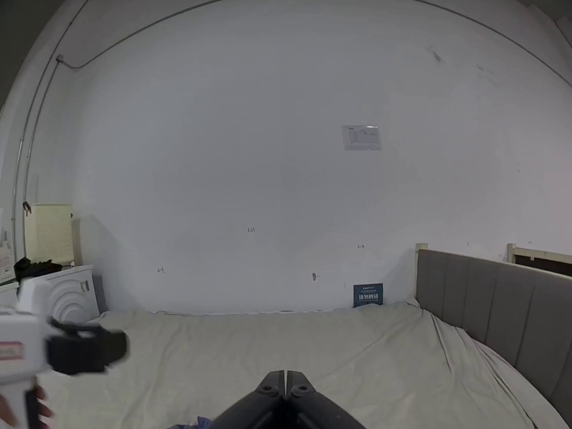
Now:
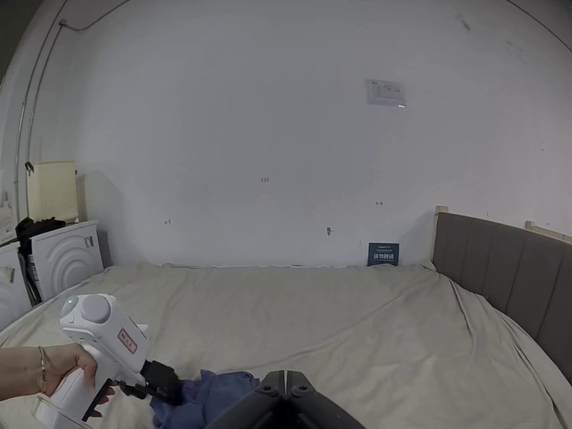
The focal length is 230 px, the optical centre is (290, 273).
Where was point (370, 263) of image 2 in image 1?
[356, 305]
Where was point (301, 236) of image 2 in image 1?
[288, 282]
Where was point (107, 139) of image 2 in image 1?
[101, 185]
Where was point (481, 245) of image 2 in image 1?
[458, 280]
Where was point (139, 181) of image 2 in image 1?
[132, 229]
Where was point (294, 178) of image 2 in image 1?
[279, 227]
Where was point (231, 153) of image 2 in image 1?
[219, 204]
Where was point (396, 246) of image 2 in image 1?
[380, 286]
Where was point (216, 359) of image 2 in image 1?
[211, 405]
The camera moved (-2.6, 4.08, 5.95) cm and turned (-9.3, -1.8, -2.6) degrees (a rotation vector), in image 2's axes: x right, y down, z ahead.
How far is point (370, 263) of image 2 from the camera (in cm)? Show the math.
Match in image 1: (356, 305)
Lens distortion: small
With the camera's turn undone = (356, 305) rotated by (9.3, 1.8, 2.6) degrees = (362, 271)
Parallax in x = 362 - 370 = -8 px, too small to triangulate
Estimated depth: about 122.7 cm
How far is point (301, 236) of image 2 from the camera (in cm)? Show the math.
Match in image 1: (288, 282)
Lens distortion: small
With the camera's turn undone = (288, 282) rotated by (9.3, 1.8, 2.6) degrees = (296, 245)
Parallax in y = 245 - 236 = 9 px, too small to triangulate
Estimated depth: about 122.6 cm
